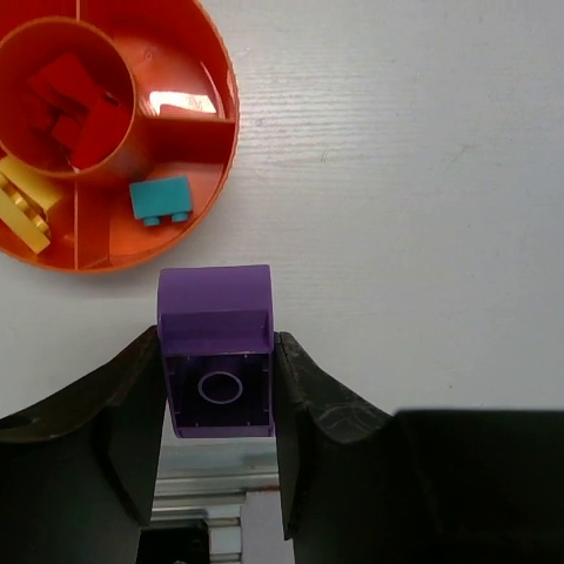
Can you confirm whether the teal square plastic brick seen at (x=167, y=196) is narrower than 9.3 millimeters?

no

The teal square plastic brick seen at (x=167, y=196) doesn't move, so does the purple brick seen at (x=214, y=310) have to travel farther from the camera or closer to the camera to get to it?

farther

How do I get the teal square plastic brick seen at (x=167, y=196) to the location of the round orange plastic bowl seen at (x=156, y=55)? Answer in camera directions: left/right, up/down, forward/back. Answer in mm. No need to be exact. Use signs: + is left and down and forward.

+10, -90, +24

